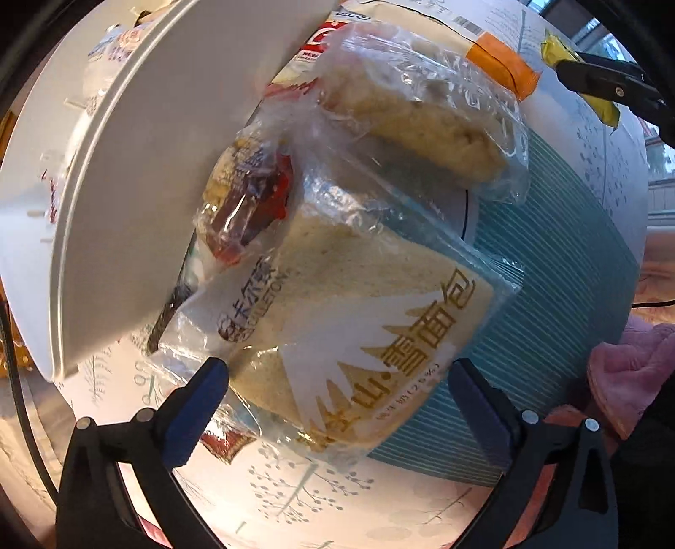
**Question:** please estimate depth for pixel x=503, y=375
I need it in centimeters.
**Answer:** About 13.3 centimeters

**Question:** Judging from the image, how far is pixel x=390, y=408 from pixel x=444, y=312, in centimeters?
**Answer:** About 4.5 centimeters

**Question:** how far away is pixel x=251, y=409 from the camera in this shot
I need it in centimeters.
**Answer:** About 10.8 centimeters

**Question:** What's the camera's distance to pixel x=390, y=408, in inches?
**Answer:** About 3.8 inches

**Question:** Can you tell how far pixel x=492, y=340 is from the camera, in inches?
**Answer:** About 5.1 inches

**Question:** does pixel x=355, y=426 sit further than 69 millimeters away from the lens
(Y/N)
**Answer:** Y

